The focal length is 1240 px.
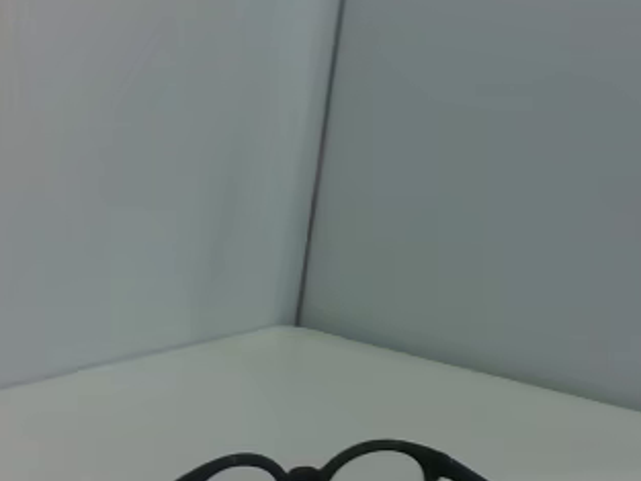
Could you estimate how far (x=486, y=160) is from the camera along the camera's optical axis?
91.7cm

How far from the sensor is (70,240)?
0.717 meters

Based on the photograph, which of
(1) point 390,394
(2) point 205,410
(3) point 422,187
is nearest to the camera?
(2) point 205,410

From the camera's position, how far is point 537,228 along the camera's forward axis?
903 mm

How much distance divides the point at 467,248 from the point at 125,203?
285mm

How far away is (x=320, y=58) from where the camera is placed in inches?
37.16

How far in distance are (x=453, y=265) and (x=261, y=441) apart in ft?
0.999

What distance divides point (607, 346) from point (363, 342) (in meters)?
0.187

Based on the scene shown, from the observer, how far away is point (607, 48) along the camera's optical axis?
874mm

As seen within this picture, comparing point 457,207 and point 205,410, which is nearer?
point 205,410

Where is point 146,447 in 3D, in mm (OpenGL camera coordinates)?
(-90, -107, -635)

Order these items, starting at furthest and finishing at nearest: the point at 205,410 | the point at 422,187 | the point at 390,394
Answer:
the point at 422,187
the point at 390,394
the point at 205,410

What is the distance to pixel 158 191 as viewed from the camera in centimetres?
78.7

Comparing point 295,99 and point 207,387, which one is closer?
point 207,387

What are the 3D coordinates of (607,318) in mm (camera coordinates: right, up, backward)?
(203, -55, -887)

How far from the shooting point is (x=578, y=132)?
886 mm

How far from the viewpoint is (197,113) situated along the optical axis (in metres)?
0.810

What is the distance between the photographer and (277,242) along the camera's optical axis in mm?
943

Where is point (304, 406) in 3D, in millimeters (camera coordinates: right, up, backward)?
(-10, -102, -760)

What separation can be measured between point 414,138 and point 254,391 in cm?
26.3

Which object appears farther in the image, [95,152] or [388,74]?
[388,74]

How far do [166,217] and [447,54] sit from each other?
256mm

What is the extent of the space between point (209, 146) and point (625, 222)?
292 mm
